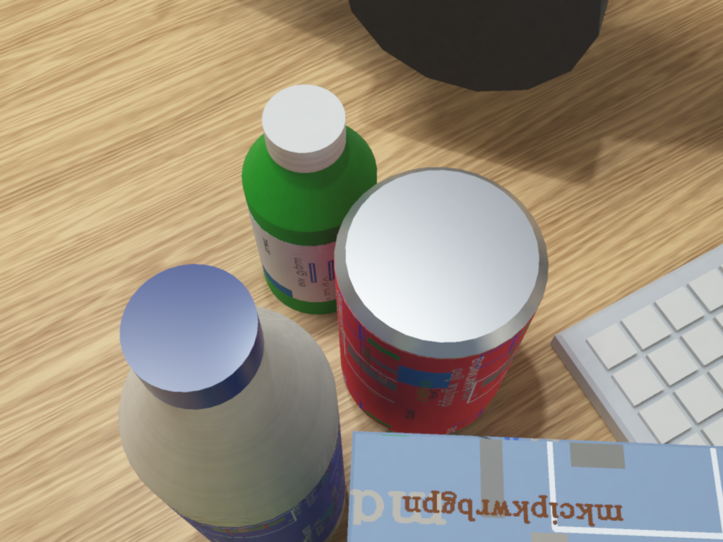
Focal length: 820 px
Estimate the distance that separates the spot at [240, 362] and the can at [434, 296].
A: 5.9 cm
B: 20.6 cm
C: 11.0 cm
C
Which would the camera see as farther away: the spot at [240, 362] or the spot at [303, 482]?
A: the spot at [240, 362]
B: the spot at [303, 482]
B
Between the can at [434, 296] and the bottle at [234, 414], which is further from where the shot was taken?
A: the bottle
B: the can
B
